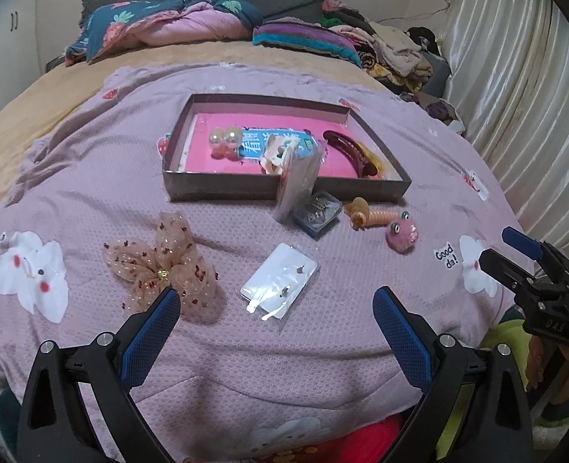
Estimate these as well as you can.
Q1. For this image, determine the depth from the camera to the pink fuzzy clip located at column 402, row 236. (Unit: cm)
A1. 24.8 cm

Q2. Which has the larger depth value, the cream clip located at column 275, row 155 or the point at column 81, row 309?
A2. The cream clip located at column 275, row 155

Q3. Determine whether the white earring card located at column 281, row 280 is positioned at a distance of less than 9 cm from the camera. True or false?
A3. False

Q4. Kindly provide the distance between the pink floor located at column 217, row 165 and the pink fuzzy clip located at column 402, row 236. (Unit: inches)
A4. 9.4 in

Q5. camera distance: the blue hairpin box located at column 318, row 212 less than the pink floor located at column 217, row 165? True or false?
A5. True

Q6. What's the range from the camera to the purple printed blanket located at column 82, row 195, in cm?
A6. 20.2 cm

